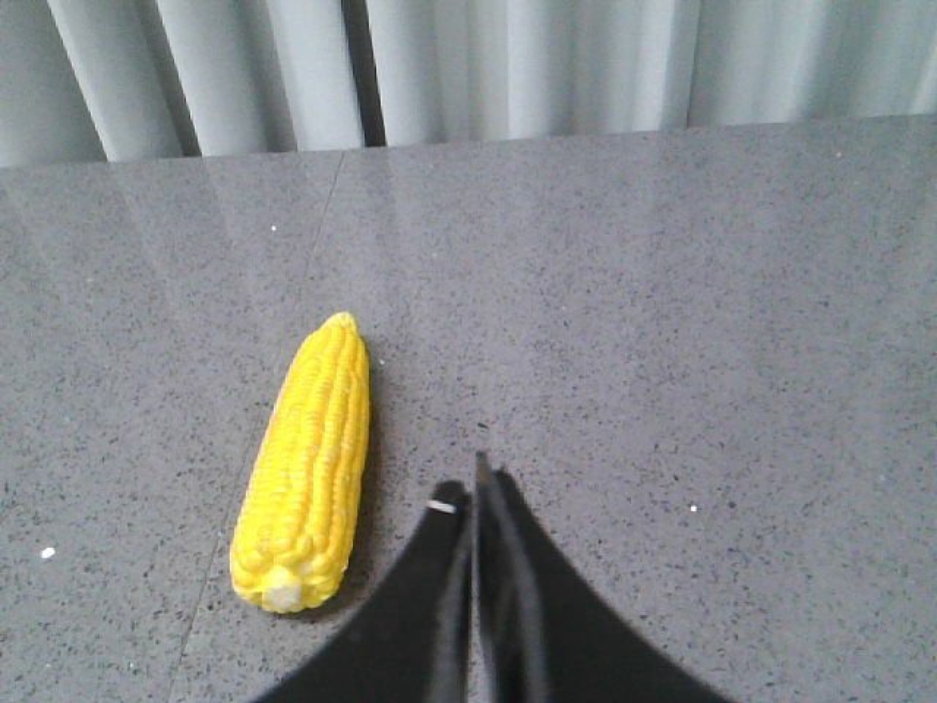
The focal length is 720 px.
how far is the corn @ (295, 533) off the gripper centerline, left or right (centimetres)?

6.9 centimetres left

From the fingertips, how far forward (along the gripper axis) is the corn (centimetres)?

~13.5 centimetres

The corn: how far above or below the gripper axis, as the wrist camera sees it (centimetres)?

9.8 centimetres down

